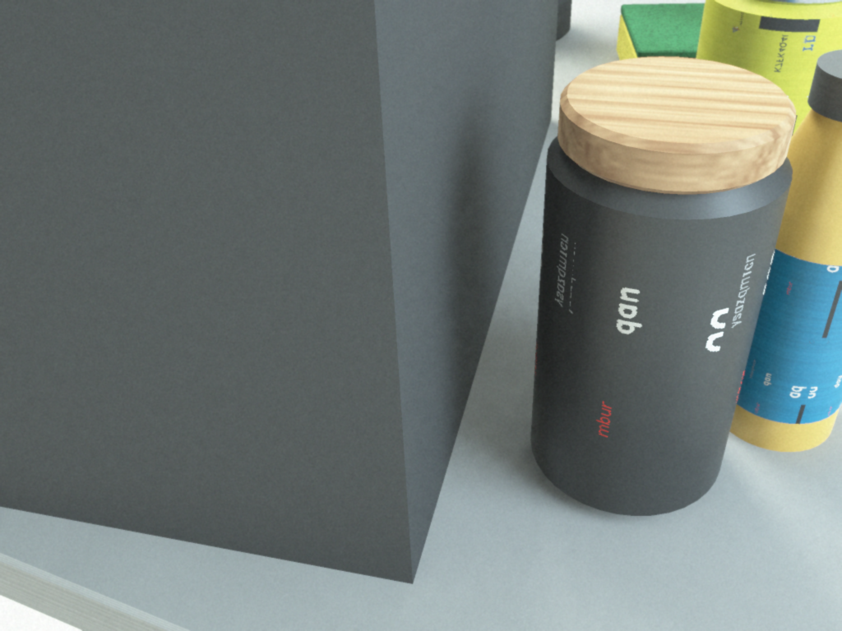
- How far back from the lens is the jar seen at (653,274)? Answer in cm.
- About 24.5 cm from the camera.
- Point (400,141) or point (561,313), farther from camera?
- Point (561,313) sits farther back.
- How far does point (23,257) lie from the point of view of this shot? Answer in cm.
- Approximately 24.6 cm.
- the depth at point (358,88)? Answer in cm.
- 19.0 cm or so.
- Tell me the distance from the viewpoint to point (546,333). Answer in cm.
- Close to 28.9 cm.
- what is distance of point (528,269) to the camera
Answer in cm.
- Its depth is about 44.2 cm.
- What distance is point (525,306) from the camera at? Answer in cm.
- About 41.8 cm.
